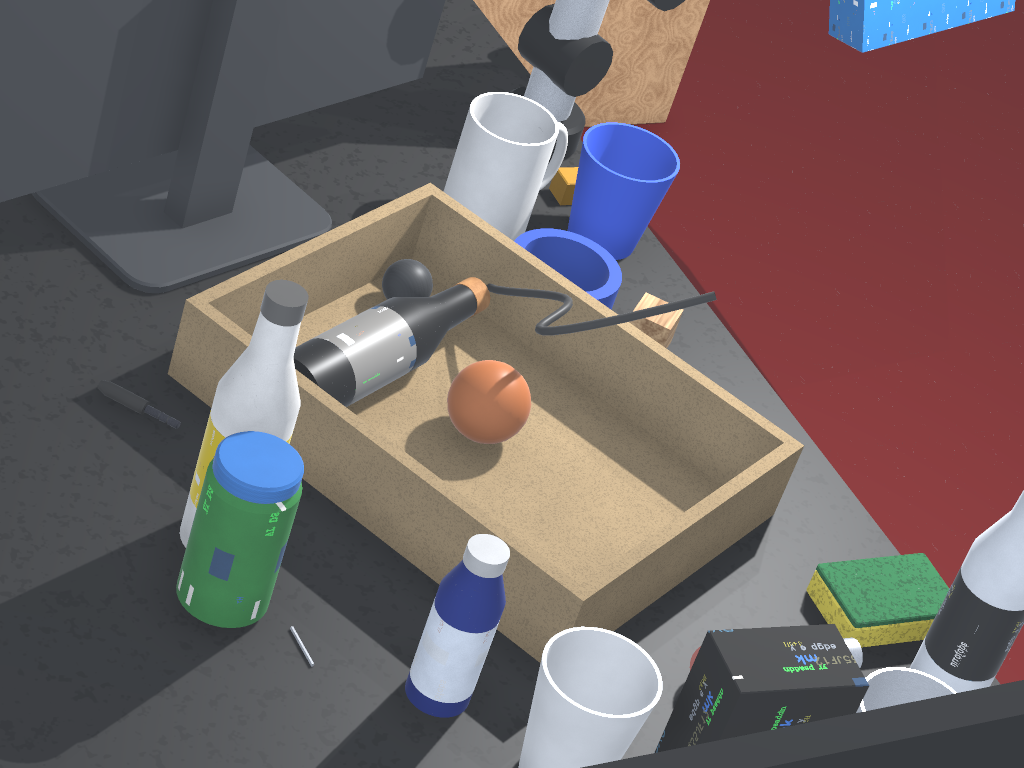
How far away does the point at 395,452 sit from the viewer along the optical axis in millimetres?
1974

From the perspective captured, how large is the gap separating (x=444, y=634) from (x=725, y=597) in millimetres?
311

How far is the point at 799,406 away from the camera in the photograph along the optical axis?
350.7 cm

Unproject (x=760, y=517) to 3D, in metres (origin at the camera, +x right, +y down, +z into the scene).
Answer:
(0.199, 0.107, 2.136)

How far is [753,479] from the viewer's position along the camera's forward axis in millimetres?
2065

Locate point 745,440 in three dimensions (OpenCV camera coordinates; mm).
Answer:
(187, 45, 2136)

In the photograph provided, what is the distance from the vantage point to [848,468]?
11.256 ft

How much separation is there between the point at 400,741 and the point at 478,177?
2.036ft

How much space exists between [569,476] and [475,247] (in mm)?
234

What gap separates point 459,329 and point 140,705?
21.26 inches

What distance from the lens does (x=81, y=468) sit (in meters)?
1.981

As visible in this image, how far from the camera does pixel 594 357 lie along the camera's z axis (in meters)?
2.203

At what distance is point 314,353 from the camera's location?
2.059 metres

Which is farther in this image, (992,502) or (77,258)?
(992,502)

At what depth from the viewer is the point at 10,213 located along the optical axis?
86.52 inches

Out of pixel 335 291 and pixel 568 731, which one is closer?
pixel 568 731

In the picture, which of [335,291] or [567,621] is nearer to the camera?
[567,621]
